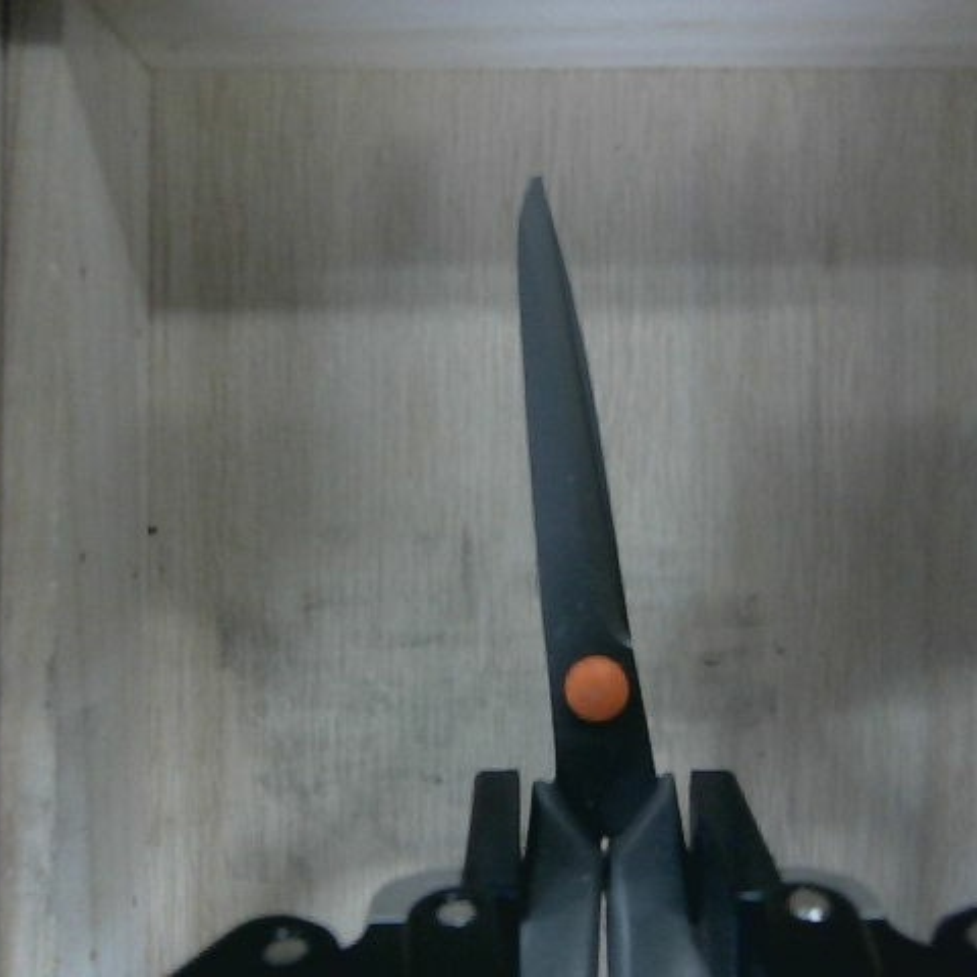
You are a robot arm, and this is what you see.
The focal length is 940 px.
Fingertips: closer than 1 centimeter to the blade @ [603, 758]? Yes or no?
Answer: No
